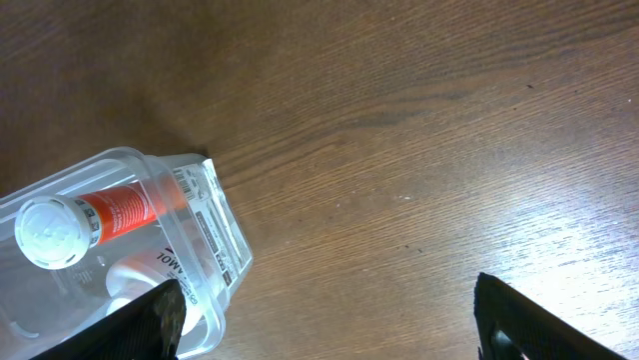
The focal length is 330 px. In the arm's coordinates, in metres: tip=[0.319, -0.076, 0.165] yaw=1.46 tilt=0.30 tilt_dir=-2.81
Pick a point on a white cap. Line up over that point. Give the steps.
White cap: pixel (52, 223)
Where the gripper would land: (346, 188)
Error right in the image ≈ -0.124 m
Error up in the image ≈ 0.006 m (as if seen from straight overhead; perspective puts the point's pixel below the landing spot)
Image right, in the arm's axes = (cos(yaw), sin(yaw)) = (cos(1.46), sin(1.46)) = (0.111, 0.994)
Image up, in the arm's axes = (-sin(yaw), cos(yaw)) = (-0.994, 0.111)
Move = error right * image right + error up * image up = -0.124 * (0.111, 0.994) + 0.006 * (-0.994, 0.111) = (-0.020, -0.123) m
New position = tip + move = (0.319, -0.076) + (-0.020, -0.123) = (0.299, -0.199) m
Distance to move = sqrt((-0.020)^2 + (-0.123)^2) = 0.125 m
Lined up already (within 0.02 m)? 0.125 >= 0.02, so no
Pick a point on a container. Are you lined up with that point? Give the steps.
Container: pixel (56, 300)
Where the gripper would land: (346, 188)
Error right in the image ≈ -0.294 m
Error up in the image ≈ -0.126 m
Image right, in the arm's axes = (cos(yaw), sin(yaw)) = (cos(1.46), sin(1.46)) = (0.111, 0.994)
Image up, in the arm's axes = (-sin(yaw), cos(yaw)) = (-0.994, 0.111)
Move = error right * image right + error up * image up = -0.294 * (0.111, 0.994) + (-0.126) * (-0.994, 0.111) = (0.093, -0.306) m
New position = tip + move = (0.319, -0.076) + (0.093, -0.306) = (0.412, -0.382) m
Distance to move = sqrt(0.093^2 + (-0.306)^2) = 0.320 m
Lined up (within 0.02 m)? 0.320 >= 0.02, so no
